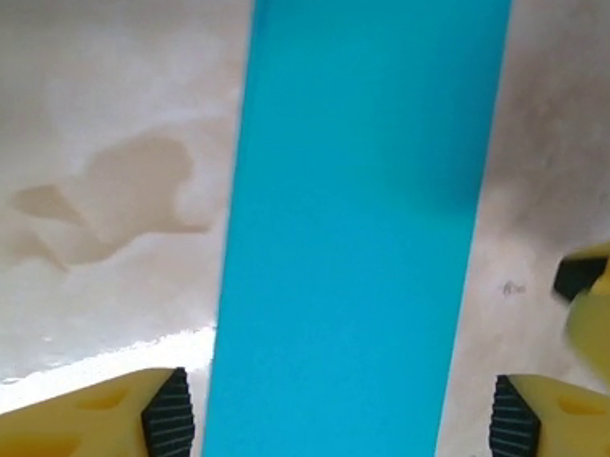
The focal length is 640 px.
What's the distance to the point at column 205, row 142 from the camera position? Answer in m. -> 0.16
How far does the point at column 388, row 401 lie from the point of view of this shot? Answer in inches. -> 9
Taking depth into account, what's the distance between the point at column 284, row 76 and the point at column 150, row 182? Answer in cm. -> 4
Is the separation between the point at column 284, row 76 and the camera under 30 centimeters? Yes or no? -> Yes
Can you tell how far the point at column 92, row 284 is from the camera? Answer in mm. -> 149
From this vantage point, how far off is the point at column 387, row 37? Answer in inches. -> 7
